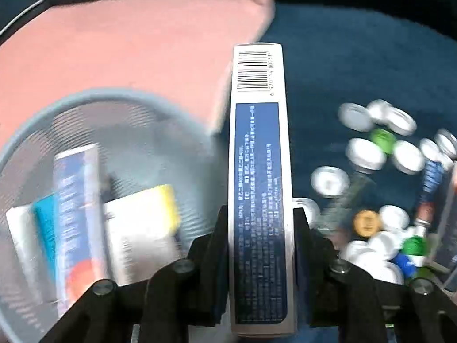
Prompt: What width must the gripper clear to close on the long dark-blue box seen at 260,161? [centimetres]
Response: 2.6 cm

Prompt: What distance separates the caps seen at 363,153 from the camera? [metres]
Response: 0.279 m

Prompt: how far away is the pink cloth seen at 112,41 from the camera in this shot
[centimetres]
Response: 34.4 cm

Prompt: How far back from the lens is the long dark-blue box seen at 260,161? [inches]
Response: 4.5 in

